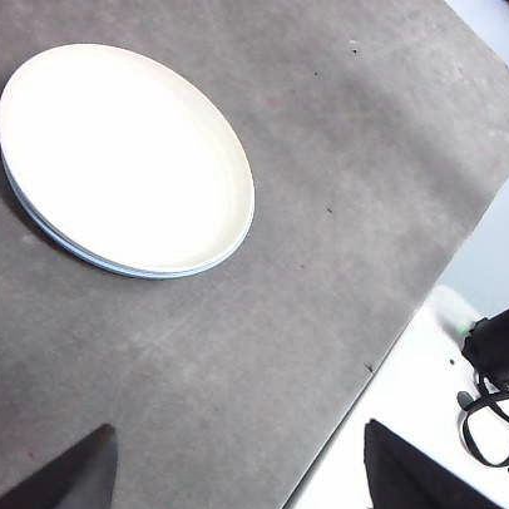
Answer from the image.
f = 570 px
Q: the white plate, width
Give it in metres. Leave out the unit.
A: 0.207
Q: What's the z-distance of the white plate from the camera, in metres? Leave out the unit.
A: 0.464
